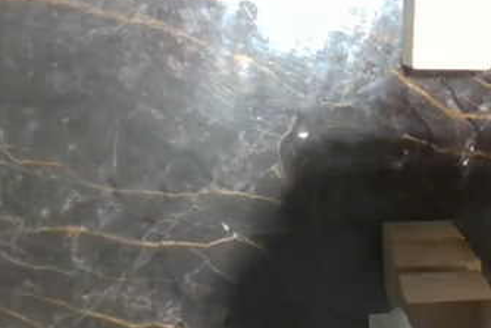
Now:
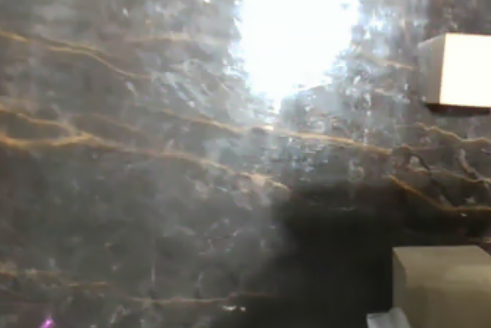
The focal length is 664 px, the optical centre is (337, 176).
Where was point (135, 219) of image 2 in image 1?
[98, 94]
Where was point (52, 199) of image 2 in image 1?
[3, 61]
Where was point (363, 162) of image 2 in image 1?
[364, 51]
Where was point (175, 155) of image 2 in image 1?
[147, 22]
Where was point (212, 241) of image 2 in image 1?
[184, 128]
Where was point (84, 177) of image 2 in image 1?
[41, 39]
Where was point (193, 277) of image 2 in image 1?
[160, 166]
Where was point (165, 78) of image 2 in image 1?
out of view
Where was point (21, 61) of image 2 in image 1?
out of view
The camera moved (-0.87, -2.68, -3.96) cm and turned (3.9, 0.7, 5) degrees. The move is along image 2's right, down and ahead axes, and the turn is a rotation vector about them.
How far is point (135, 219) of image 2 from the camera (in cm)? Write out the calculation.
In image 1: (98, 94)
Lens distortion: small
Without the rotation = (98, 94) rotated by (-3.9, -0.7, -5) degrees = (86, 161)
Parallax in y = 161 - 219 = -58 px
Pixels from centre = 161 - 176 = -15 px
Depth = (focal length * move down - pixels from centre * move ahead) / parallax = (664 * (-2.68) - (-15) * (-3.96)) / (-58) = (-1779.52 - 59.4) / (-58) = -1838.92 / (-58) = 31.7 cm
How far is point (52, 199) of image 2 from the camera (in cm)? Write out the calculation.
In image 1: (3, 61)
Lens distortion: small
Without the rotation = (3, 61) rotated by (-3.9, -0.7, -5) degrees = (-11, 136)
Parallax in x = -11 - 52 = -63 px
Pixels from centre = -11 - 337 = -348 px
Depth = (focal length * move right - pixels from centre * move ahead) / parallax = (664 * (-0.87) - (-348) * (-3.96)) / (-63) = (-577.68 - 1378.08) / (-63) = -1955.76 / (-63) = 31.0 cm
